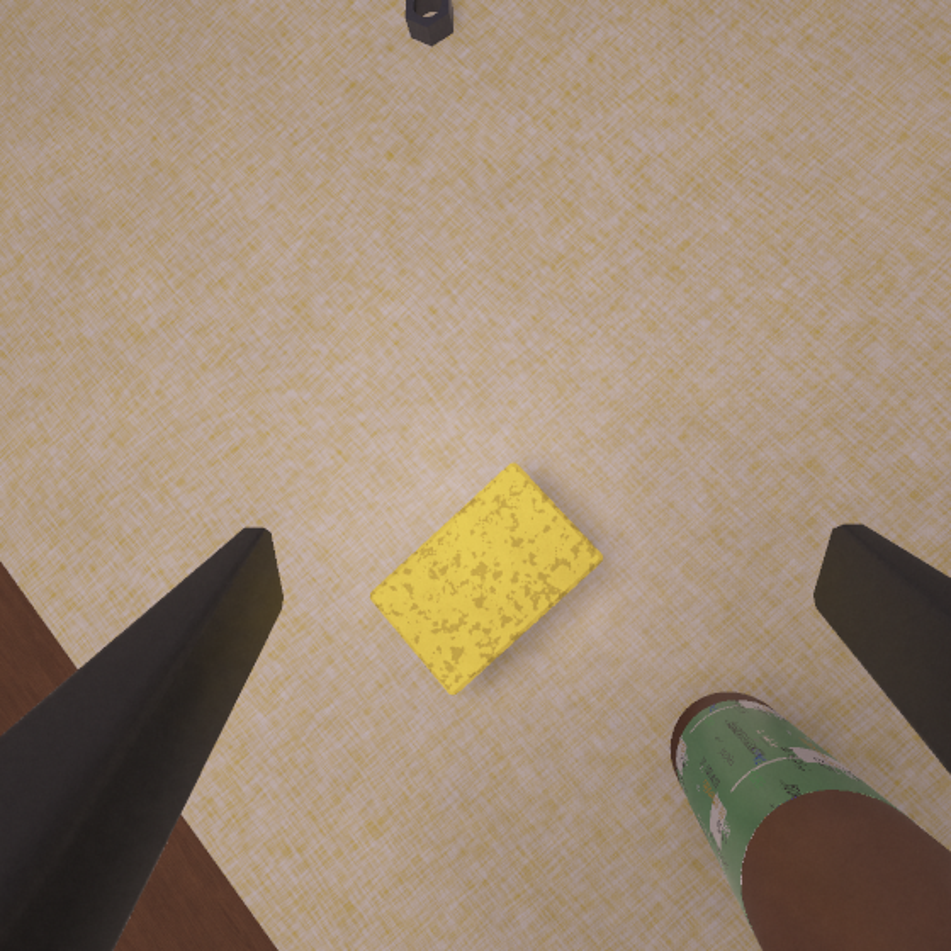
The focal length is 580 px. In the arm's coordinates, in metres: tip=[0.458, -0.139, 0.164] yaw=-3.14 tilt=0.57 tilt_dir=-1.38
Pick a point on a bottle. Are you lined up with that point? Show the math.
Bottle: pixel (807, 836)
Where the gripper would land: (553, 545)
Offset right in the picture ~ 0.068 m
Offset up in the picture ~ -0.077 m
Picture right, in the arm's axes = (cos(yaw), sin(yaw)) = (cos(-3.14), sin(-3.14)) = (-1.000, -0.002)
Picture up, in the arm's axes = (-sin(yaw), cos(yaw)) = (0.002, -1.000)
Move = offset right * picture right + offset up * picture up = 0.068 * (-1.000, -0.002) + (-0.077) * (0.002, -1.000) = (-0.068, 0.077) m
Target = tip + move = (0.458, -0.139) + (-0.068, 0.077) = (0.390, -0.062) m
Distance to move = sqrt((-0.068)**2 + 0.077**2) = 0.103 m
Lined up (within 0.02 m)? 0.103 >= 0.02, so no
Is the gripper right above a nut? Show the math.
Nut: pixel (430, 26)
Where the gripper would land: (553, 545)
Offset right in the picture ~ -0.064 m
Offset up in the picture ~ 0.294 m
Picture right, in the arm's axes = (cos(yaw), sin(yaw)) = (cos(-3.14), sin(-3.14)) = (-1.000, -0.002)
Picture up, in the arm's axes = (-sin(yaw), cos(yaw)) = (0.002, -1.000)
Move = offset right * picture right + offset up * picture up = -0.064 * (-1.000, -0.002) + 0.294 * (0.002, -1.000) = (0.065, -0.294) m
Target = tip + move = (0.458, -0.139) + (0.065, -0.294) = (0.523, -0.433) m
Distance to move = sqrt(0.065**2 + (-0.294)**2) = 0.301 m
Lined up (within 0.02 m)? 0.301 >= 0.02, so no
